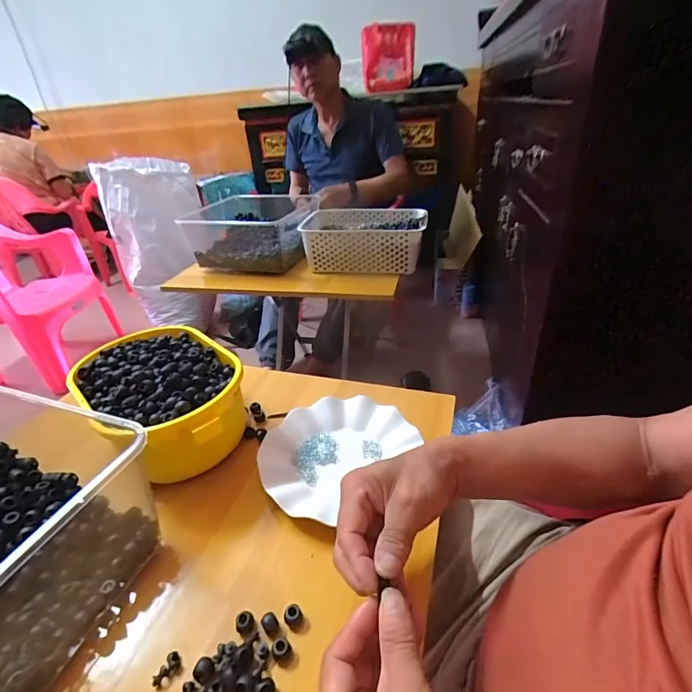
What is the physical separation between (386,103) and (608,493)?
1.769 m

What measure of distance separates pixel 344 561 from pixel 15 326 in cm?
158.4

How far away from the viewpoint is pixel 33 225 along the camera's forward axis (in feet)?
7.392

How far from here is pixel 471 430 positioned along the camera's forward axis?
1052mm

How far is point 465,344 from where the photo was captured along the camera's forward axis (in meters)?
1.732

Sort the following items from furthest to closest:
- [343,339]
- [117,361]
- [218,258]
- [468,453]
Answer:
1. [343,339]
2. [218,258]
3. [117,361]
4. [468,453]

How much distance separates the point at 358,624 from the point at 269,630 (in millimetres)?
106

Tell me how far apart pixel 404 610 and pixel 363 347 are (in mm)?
1425

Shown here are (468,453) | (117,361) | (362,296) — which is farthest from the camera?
(362,296)

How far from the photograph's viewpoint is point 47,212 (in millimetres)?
2186

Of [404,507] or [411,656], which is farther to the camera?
[404,507]

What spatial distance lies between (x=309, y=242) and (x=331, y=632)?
82.0cm

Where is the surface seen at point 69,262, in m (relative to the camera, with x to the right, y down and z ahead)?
(-1.224, -0.368, 1.740)

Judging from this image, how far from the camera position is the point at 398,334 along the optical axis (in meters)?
1.737

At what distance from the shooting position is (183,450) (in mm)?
427

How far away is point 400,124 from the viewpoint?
1770 millimetres

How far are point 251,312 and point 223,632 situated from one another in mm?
1562

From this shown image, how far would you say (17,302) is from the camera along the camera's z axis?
164.9 cm

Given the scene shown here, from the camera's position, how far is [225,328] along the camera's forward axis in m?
2.020

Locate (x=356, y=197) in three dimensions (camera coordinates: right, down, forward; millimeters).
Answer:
(41, -563, 1495)

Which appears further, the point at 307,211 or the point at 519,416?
the point at 307,211

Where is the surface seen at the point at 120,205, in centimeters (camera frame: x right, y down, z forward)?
(-86.4, -53.8, 150.3)

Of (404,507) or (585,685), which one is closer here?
(585,685)
